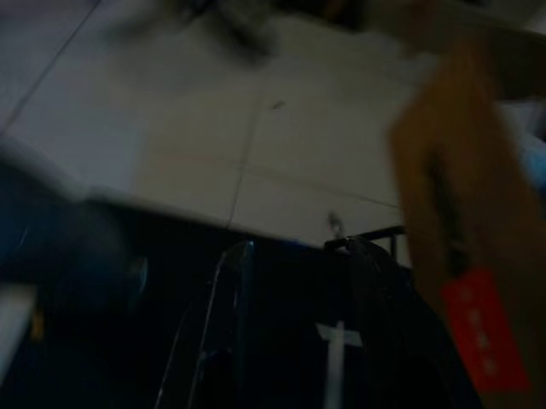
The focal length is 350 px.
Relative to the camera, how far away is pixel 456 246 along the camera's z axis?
11.41 inches

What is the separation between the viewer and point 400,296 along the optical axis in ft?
0.26

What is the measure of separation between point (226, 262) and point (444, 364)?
0.176 ft

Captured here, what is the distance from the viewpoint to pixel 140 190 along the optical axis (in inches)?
32.76

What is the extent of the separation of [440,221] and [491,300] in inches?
3.52

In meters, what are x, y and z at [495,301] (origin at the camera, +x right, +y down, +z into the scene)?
(0.156, 0.073, 0.242)

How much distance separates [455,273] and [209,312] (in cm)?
27.2

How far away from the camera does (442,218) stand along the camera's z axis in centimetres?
31.5

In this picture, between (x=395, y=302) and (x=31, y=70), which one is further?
(x=31, y=70)

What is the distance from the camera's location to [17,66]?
0.95m

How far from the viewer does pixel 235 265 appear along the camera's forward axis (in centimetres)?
8.8

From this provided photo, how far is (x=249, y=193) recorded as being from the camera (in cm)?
90.3

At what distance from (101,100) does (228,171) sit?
16.60 inches

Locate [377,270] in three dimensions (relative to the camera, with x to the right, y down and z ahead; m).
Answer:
(0.026, 0.018, 0.086)

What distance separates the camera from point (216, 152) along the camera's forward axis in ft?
3.13

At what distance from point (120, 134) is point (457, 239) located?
2.861 feet

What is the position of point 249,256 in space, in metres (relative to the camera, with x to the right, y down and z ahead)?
(-0.007, 0.016, 0.096)

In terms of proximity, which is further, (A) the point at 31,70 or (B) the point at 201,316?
(A) the point at 31,70

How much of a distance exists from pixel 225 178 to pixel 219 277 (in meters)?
0.84

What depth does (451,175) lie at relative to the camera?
307mm

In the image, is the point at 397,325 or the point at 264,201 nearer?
the point at 397,325
